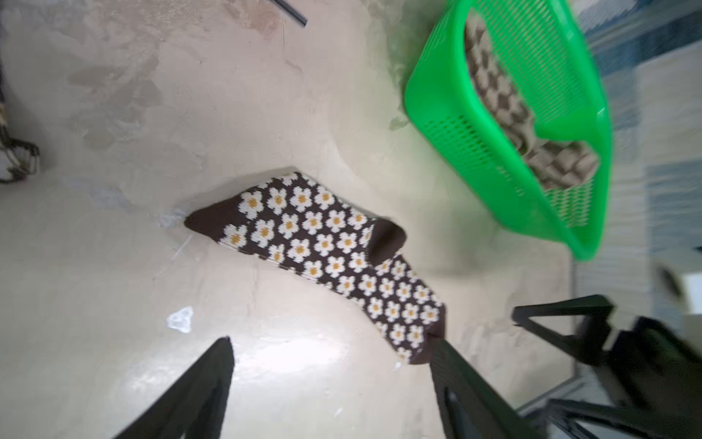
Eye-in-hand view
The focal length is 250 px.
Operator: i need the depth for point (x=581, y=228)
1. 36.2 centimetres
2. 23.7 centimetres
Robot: 1.
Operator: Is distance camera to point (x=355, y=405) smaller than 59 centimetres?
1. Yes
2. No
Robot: 1.
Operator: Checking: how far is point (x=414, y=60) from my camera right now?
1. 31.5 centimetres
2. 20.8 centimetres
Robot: 1.
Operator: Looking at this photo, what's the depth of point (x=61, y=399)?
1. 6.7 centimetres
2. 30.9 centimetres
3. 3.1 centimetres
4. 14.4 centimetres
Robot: 4.
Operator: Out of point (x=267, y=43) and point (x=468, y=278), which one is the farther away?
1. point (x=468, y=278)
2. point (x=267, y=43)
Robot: 1.
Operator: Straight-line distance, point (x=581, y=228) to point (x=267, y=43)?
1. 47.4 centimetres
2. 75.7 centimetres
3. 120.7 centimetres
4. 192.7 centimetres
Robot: 1.
